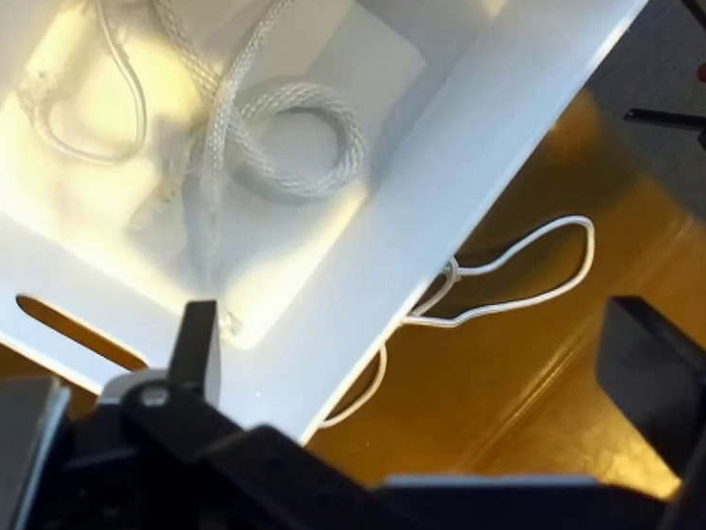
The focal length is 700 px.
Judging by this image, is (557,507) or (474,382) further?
(474,382)

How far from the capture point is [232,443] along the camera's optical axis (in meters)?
0.10

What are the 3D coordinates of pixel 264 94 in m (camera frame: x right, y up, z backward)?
(-0.066, 0.127, -0.515)

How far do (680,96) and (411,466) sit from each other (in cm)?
121.4

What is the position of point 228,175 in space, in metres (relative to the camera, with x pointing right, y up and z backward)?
(-0.095, 0.068, -0.528)

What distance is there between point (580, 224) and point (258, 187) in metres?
0.29

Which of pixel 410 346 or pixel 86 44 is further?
pixel 410 346

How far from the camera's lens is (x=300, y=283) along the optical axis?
575 mm

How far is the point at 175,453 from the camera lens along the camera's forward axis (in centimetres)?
10.0

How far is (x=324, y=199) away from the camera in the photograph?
554 millimetres

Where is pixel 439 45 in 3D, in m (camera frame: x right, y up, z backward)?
(0.065, 0.167, -0.539)

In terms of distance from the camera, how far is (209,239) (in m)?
0.54

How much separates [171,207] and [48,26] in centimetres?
15.3

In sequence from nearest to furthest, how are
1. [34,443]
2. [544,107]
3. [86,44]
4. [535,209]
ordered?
[34,443]
[544,107]
[86,44]
[535,209]

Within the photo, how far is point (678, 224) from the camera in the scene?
26.54 inches

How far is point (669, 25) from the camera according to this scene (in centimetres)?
149.1

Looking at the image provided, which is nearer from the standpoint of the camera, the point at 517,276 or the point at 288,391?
the point at 288,391

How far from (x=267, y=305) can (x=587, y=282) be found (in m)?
0.29

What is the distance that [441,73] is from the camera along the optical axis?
545 mm

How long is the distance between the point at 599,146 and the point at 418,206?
0.714ft

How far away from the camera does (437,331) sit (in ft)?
2.05

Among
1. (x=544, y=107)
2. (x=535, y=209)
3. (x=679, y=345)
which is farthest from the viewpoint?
(x=535, y=209)

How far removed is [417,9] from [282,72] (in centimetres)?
11.1
